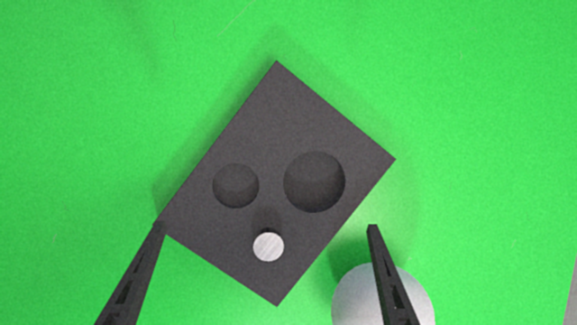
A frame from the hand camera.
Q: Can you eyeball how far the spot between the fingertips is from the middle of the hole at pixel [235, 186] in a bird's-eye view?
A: about 2 cm
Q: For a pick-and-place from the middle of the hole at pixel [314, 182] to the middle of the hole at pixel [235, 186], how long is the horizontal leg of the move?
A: about 4 cm
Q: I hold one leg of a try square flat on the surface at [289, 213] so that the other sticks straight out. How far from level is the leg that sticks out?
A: about 90°
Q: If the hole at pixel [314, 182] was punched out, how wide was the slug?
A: about 4 cm
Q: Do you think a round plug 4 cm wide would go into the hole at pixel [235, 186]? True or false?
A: false
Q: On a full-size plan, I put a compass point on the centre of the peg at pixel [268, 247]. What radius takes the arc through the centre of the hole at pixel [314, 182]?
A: about 4 cm
